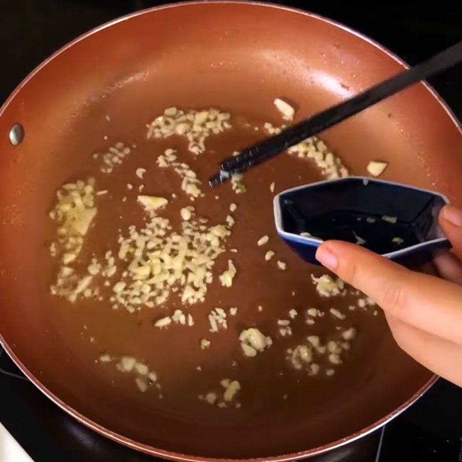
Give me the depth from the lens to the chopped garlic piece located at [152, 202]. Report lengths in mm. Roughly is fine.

502 mm.

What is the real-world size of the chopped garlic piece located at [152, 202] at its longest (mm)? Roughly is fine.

17 mm.

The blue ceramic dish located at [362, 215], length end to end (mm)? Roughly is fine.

89 mm.

